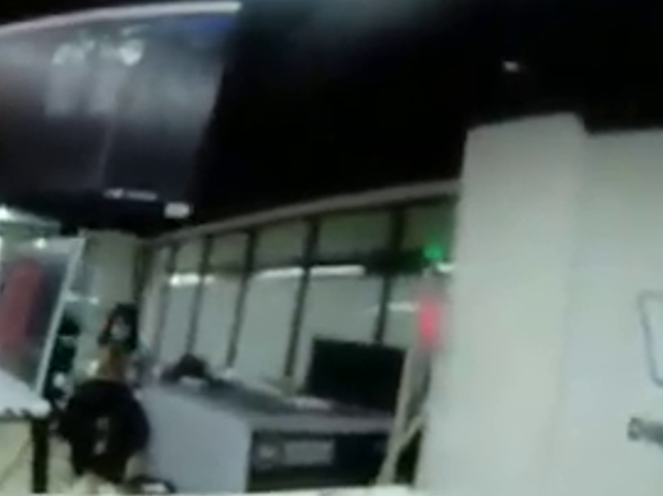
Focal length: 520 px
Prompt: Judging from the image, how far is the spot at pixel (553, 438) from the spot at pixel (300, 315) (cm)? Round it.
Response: Roughly 268 centimetres.

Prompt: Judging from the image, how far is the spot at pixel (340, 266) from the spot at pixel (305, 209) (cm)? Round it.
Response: Roughly 71 centimetres.

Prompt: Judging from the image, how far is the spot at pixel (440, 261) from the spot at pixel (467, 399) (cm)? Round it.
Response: Roughly 130 centimetres.

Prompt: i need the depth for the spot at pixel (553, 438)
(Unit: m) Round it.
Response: Roughly 2.33 metres.

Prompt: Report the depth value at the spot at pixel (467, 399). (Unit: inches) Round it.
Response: Approximately 103 inches.

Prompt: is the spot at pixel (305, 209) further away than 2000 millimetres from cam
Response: Yes.

